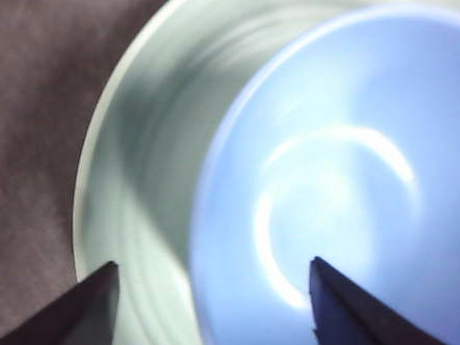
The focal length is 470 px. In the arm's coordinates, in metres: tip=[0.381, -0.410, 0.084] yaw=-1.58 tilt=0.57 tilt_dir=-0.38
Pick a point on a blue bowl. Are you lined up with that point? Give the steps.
Blue bowl: pixel (377, 151)
Going straight down, the gripper lands at: (214, 271)
Offset right in the image ≈ 0.078 m
Offset up in the image ≈ 0.044 m
Image right, in the arm's axes = (cos(yaw), sin(yaw)) = (cos(-1.58), sin(-1.58)) = (-0.009, -1.000)
Image up, in the arm's axes = (-sin(yaw), cos(yaw)) = (1.000, -0.009)
Move = offset right * image right + offset up * image up = 0.078 * (-0.009, -1.000) + 0.044 * (1.000, -0.009) = (0.043, -0.078) m
Target = tip + move = (0.381, -0.410) + (0.043, -0.078) = (0.424, -0.488) m
Distance to move = sqrt(0.043^2 + (-0.078)^2) = 0.089 m
Lined up (within 0.02 m)? 0.089 >= 0.02, so no
